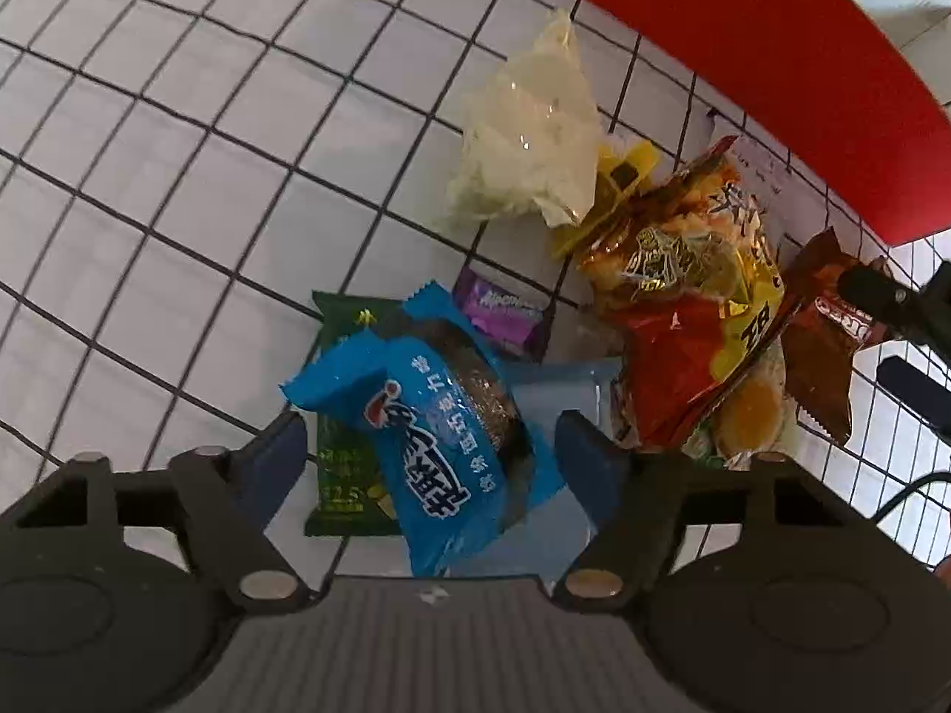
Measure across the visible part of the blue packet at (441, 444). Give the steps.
Real size ≈ 7.4 cm
Edge pixels: (359, 331), (503, 530)
Size in the image = sqrt((503 - 359)^2 + (530 - 331)^2) = 246 px
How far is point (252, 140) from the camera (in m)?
0.212
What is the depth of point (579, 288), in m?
0.229
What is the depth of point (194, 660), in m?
0.044
